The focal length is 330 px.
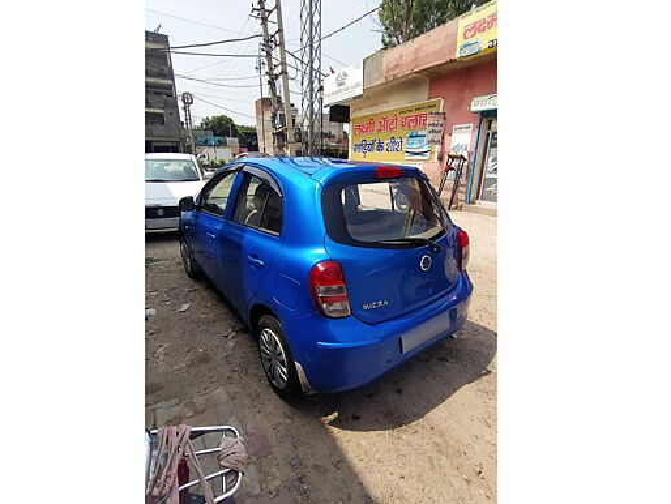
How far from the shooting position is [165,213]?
5.67 m

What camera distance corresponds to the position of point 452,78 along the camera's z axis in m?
9.56

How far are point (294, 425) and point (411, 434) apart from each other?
694 mm

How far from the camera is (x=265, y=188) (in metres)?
2.27

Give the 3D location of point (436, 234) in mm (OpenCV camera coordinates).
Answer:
(666, -116, 2186)

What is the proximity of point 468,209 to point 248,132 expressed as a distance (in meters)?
55.8

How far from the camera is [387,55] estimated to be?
11.1 meters

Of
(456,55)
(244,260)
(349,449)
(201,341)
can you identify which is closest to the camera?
(349,449)

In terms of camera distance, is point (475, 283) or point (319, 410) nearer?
point (319, 410)

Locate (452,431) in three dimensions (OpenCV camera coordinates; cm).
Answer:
(69, 106, 195)

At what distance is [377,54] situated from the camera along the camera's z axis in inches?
455

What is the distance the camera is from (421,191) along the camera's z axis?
7.58 ft

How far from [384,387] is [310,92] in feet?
48.6

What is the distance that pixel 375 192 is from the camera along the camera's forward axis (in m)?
2.22

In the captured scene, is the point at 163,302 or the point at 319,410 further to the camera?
the point at 163,302

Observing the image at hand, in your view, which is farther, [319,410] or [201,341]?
[201,341]

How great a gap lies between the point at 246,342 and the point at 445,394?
1605 mm

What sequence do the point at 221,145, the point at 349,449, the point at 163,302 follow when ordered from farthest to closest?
the point at 221,145, the point at 163,302, the point at 349,449

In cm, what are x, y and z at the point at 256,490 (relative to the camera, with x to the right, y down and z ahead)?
(-38, 115, 155)

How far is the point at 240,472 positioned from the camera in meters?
1.00

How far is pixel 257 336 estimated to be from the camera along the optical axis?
2.27 m

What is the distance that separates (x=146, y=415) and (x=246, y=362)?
0.74 metres

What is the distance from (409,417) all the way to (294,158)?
6.52 ft
